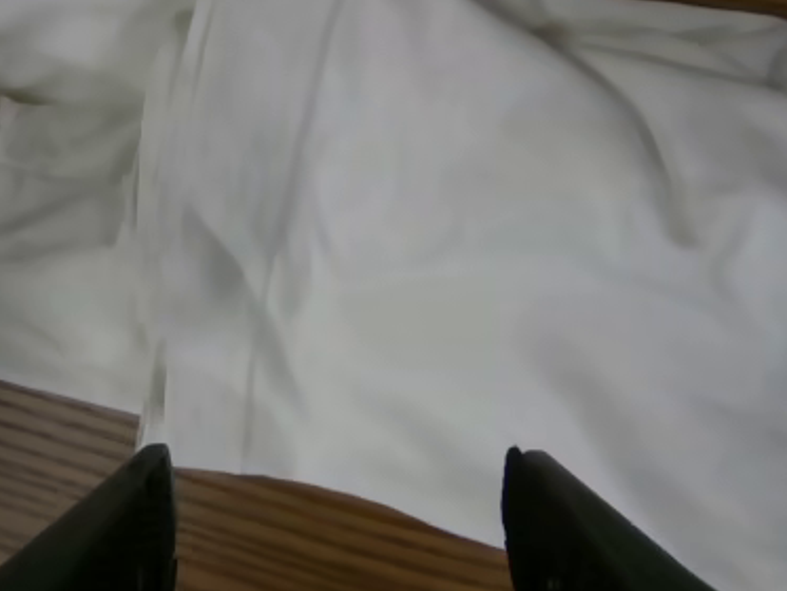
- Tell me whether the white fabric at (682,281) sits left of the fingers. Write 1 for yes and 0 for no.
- 0
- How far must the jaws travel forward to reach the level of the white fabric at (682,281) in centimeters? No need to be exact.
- About 8 centimeters
